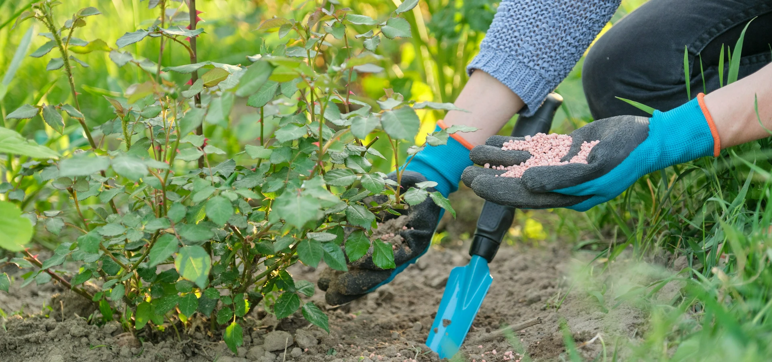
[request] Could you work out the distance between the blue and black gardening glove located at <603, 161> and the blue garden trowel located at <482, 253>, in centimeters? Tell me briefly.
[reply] I get 18.5 cm.
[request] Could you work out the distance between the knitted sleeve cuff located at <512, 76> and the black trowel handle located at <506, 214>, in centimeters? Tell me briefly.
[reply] I get 13.3 cm.
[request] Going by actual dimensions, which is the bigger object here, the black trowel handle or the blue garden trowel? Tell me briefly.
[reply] bigger is the blue garden trowel
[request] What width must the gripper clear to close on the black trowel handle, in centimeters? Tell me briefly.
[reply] 2.9 cm or so.
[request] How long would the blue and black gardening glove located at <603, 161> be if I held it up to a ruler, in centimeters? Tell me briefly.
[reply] My estimate is 20.0 cm.
